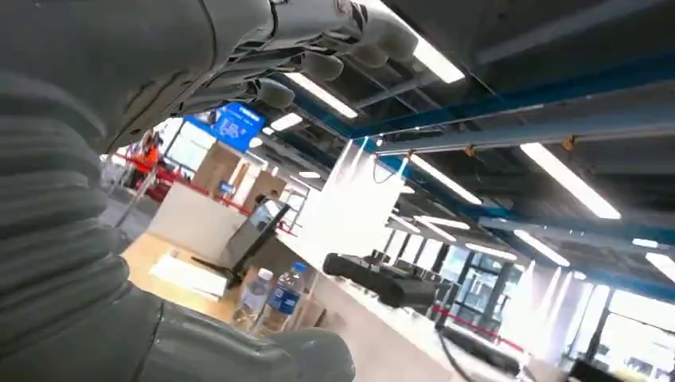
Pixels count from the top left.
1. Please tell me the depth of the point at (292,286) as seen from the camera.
77.3 cm
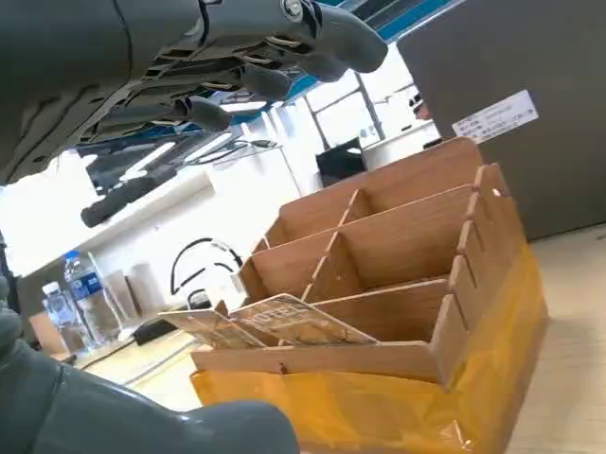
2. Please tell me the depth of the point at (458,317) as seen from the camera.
19.1 cm
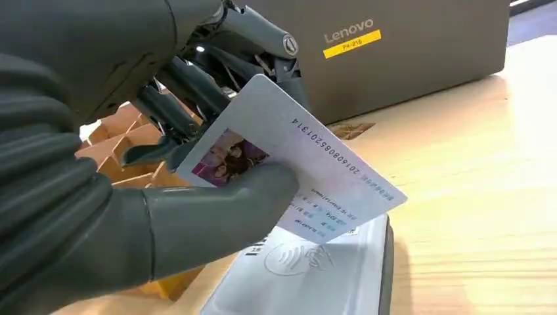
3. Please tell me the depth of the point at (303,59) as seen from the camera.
39.0 cm
